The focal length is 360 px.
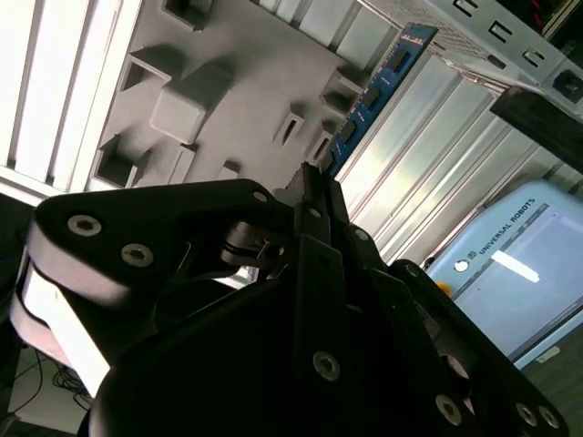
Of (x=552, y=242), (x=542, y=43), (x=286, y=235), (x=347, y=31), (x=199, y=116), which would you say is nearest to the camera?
(x=286, y=235)

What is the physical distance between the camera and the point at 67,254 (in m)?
0.07

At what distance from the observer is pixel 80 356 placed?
7.0 cm

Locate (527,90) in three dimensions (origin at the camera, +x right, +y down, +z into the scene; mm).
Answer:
(139, -73, 209)

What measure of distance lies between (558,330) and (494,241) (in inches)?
8.61

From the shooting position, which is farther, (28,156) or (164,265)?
(28,156)

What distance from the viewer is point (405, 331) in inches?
3.32

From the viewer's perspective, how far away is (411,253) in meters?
0.45

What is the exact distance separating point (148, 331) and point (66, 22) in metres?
0.35

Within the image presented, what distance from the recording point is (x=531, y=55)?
0.564 ft

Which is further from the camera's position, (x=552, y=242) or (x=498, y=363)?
(x=552, y=242)

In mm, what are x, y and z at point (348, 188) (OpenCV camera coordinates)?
(64, -30, 400)

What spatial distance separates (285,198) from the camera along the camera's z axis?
0.14m

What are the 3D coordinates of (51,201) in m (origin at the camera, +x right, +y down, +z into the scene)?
(-0.050, -0.003, 0.075)

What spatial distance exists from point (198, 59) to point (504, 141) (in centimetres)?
31.7

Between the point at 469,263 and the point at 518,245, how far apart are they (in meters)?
0.06

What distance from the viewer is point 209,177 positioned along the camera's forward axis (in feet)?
1.26

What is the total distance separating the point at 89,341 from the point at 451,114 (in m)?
0.37

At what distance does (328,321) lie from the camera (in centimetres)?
7.7

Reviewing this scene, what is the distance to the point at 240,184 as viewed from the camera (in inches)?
4.60

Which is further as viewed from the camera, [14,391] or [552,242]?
[14,391]

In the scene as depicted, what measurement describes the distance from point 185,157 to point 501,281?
15.54 inches

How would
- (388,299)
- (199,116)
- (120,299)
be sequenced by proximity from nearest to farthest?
(120,299)
(388,299)
(199,116)
